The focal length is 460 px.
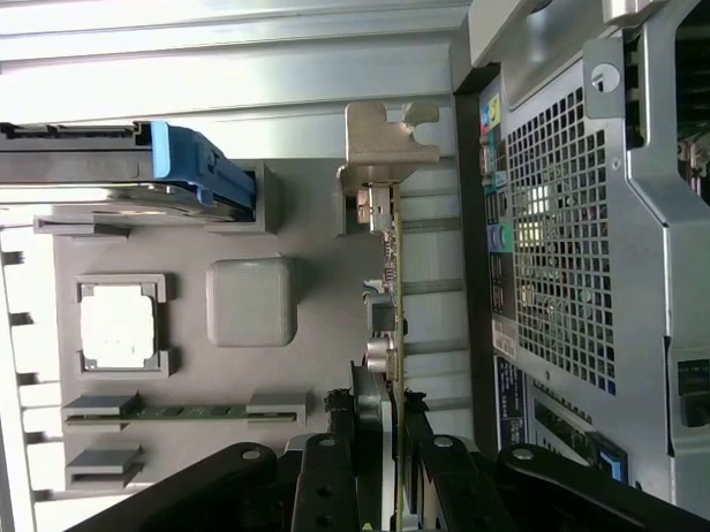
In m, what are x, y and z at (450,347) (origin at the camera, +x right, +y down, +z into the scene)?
(0.063, 0.054, 0.299)

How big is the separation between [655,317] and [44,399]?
343 mm

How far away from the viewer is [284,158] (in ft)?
0.936

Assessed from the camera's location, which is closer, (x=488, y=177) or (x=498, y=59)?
(x=498, y=59)

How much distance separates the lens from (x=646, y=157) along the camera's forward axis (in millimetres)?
142

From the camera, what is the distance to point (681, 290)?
0.128 meters

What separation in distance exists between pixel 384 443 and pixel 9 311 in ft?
0.936

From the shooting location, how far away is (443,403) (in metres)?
0.301

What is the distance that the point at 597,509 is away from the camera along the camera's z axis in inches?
3.15

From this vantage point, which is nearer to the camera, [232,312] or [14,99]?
[232,312]

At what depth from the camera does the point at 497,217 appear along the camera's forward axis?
0.260m

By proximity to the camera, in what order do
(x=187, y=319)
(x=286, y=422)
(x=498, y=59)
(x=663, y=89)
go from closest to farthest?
(x=663, y=89) < (x=498, y=59) < (x=286, y=422) < (x=187, y=319)

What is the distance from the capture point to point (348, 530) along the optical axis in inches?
2.76

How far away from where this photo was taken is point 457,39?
0.269 m

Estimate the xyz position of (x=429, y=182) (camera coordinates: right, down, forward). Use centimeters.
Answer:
(4.8, -5.4, 29.5)

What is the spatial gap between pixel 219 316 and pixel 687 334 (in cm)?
14.1

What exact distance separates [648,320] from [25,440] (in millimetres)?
361

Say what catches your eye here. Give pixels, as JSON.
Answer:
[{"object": "gpu", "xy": [389, 304]}]
